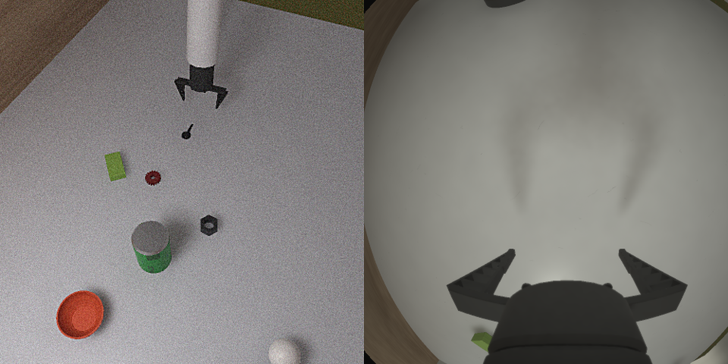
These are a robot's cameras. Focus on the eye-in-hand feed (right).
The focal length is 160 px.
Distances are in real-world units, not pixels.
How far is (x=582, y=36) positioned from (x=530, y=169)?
0.529ft

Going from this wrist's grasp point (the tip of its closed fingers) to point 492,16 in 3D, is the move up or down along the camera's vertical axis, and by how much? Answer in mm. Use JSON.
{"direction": "up", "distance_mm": 291}

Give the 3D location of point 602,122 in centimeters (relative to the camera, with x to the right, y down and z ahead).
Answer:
(5.1, -5.5, 13.9)

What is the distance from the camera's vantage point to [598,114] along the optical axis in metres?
0.138

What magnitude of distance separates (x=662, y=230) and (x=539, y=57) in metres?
0.227

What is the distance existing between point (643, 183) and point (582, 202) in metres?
0.063

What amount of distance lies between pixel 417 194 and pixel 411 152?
58mm

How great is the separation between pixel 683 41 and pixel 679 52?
0.031 metres

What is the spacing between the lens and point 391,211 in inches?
7.85

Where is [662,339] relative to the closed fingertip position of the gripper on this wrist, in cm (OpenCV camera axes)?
(19.8, 25.7, 2.6)

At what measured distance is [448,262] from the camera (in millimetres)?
186

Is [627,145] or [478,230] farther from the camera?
[478,230]

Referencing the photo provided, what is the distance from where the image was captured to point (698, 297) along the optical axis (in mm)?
138

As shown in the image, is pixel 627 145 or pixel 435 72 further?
pixel 435 72

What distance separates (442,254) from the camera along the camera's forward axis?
18.5 centimetres

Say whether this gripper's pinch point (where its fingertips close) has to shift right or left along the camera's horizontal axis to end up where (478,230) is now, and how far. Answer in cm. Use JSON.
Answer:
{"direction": "left", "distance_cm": 9.3}

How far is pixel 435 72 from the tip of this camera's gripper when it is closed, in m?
0.277

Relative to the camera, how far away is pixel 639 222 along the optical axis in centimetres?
14.3

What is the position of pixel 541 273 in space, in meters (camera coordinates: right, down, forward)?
(-0.007, 0.101, 0.165)

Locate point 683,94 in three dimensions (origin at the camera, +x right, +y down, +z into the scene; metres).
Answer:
(0.148, -0.100, 0.119)

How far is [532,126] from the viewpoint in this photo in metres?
0.149

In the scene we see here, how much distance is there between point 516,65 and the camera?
14.4 cm

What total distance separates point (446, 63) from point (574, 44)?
6.60 inches

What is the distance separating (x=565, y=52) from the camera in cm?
13.5
